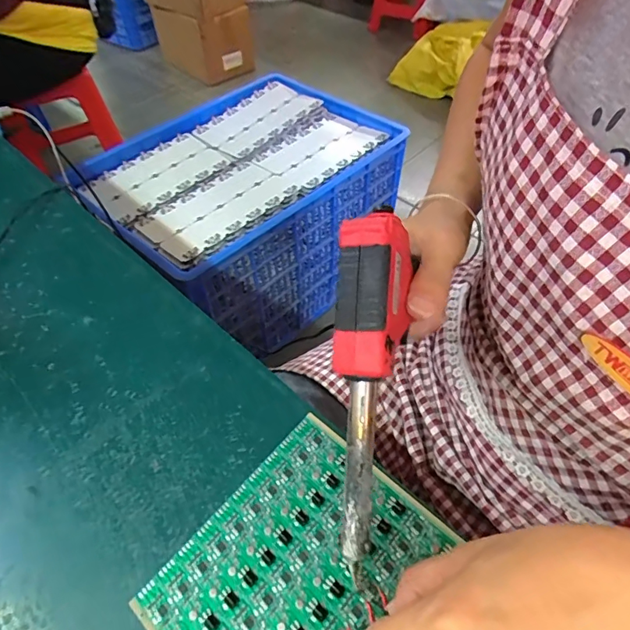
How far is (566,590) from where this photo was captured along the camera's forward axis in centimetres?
16.8

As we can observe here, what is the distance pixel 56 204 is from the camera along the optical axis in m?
0.437

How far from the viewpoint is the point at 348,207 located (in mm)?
1066

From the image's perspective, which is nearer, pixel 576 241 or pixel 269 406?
pixel 576 241

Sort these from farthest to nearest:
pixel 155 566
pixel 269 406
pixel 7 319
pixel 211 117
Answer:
pixel 211 117 > pixel 7 319 > pixel 269 406 > pixel 155 566

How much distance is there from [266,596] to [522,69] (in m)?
0.299

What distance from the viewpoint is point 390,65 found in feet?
7.859

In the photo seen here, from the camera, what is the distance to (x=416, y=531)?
0.254 metres

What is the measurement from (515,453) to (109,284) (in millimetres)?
336

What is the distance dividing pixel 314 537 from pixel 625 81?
10.46 inches

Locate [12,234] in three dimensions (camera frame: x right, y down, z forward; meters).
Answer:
(-0.275, -0.073, 0.414)

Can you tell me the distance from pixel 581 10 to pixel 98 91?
1.528 m

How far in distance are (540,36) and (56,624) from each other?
14.93 inches

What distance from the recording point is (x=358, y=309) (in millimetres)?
225

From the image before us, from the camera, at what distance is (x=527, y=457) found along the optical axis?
0.302m

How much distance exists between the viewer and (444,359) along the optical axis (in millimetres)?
381

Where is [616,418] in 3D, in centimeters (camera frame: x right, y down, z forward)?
(14.5, 5.0, 22.0)

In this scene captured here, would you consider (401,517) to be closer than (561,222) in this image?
No

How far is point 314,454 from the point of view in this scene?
0.283 metres

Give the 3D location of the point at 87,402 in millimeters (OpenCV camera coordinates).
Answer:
(-157, 60, 313)

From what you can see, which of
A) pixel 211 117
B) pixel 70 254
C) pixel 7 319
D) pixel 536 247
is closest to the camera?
pixel 536 247

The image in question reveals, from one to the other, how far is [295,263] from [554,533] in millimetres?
868

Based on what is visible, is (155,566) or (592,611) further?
(155,566)
